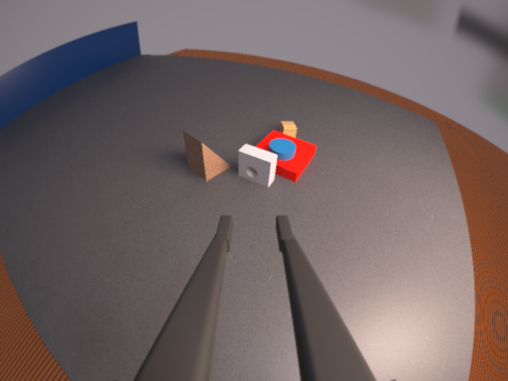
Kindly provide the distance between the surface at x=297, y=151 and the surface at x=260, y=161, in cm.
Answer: approx. 11cm
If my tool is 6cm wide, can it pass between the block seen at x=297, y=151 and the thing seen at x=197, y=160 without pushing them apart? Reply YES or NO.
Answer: NO
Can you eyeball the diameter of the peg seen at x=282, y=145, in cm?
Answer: approx. 5cm
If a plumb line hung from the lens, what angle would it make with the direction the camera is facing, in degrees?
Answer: approx. 45 deg
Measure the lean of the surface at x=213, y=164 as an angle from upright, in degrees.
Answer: approx. 0 deg
